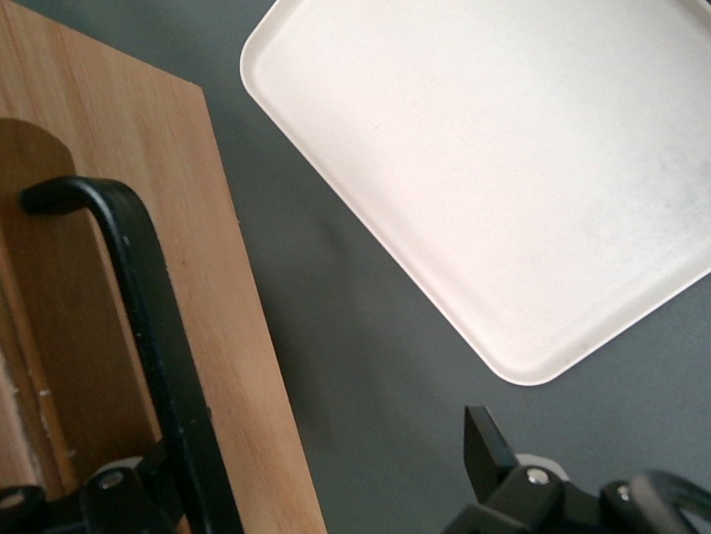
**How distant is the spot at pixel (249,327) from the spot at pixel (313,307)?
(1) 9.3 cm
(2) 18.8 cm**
(2) 18.8 cm

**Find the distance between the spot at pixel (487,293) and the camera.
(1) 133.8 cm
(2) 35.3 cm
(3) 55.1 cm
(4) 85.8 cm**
(2) 35.3 cm

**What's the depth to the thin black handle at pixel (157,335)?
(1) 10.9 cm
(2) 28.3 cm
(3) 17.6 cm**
(1) 10.9 cm

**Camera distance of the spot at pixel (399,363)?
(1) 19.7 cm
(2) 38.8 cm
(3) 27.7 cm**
(2) 38.8 cm

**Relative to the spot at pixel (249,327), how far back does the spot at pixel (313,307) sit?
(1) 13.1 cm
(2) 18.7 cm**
(2) 18.7 cm

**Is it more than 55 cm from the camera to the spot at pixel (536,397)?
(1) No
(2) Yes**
(1) No

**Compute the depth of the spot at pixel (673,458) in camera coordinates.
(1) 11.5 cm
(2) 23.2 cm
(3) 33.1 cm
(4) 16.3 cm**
(3) 33.1 cm

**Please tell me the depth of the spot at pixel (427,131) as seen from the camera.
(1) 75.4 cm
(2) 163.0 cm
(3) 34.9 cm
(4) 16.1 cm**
(3) 34.9 cm

